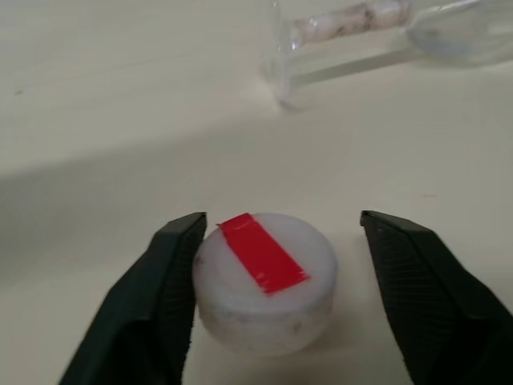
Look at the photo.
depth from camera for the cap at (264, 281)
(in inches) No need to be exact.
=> Roughly 3 in.
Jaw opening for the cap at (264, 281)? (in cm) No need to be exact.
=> About 3 cm across.
